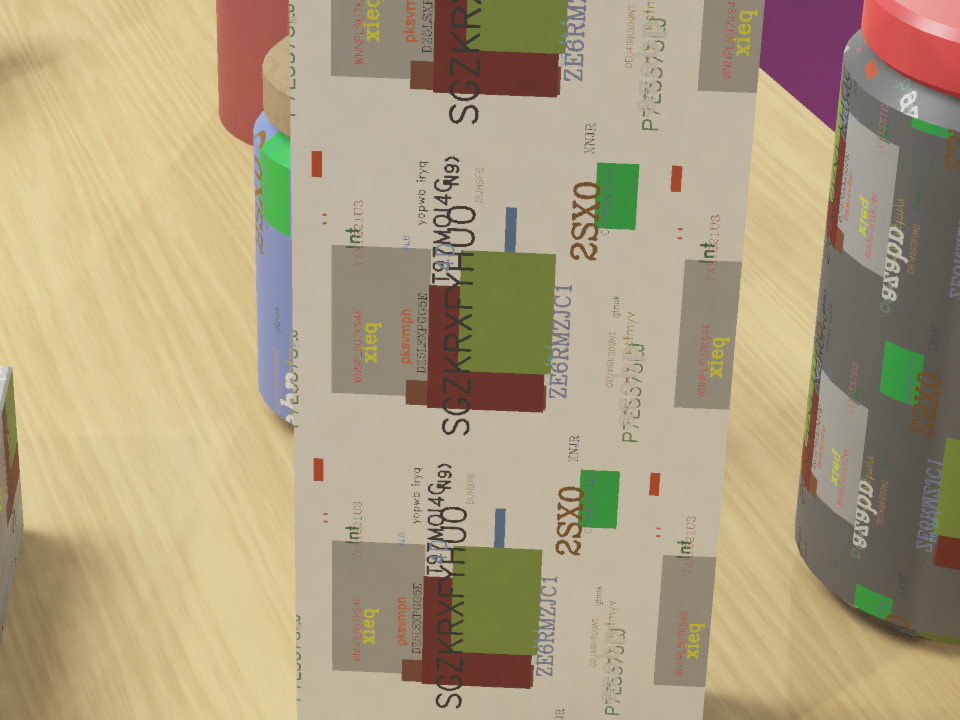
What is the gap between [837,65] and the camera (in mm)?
2916

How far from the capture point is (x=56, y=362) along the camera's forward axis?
2.317 feet

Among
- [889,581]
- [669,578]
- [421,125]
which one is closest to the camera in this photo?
[421,125]

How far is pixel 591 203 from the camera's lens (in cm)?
48.6

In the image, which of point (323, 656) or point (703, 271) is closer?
point (703, 271)

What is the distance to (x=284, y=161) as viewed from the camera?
0.63 m

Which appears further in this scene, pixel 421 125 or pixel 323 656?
pixel 323 656

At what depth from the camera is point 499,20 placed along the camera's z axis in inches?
18.43

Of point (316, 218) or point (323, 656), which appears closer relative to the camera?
point (316, 218)

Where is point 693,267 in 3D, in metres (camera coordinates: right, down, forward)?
(0.041, -0.018, 0.492)

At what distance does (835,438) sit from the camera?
1.943 ft

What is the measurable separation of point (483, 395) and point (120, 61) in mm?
422

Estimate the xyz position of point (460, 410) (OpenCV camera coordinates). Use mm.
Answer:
(-4, 10, 509)

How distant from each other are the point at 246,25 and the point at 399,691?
33.0 centimetres

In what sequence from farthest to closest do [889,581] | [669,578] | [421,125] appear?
[889,581]
[669,578]
[421,125]

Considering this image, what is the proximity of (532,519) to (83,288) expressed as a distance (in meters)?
0.26

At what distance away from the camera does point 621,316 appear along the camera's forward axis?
49.7 centimetres

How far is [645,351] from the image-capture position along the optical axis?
0.50 metres

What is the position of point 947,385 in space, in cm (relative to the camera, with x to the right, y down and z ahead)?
(10.3, 0.6, 56.3)

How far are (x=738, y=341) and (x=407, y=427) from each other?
0.23 m

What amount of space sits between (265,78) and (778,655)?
0.628 feet

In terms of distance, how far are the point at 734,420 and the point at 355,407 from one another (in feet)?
0.66

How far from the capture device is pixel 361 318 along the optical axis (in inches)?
19.68
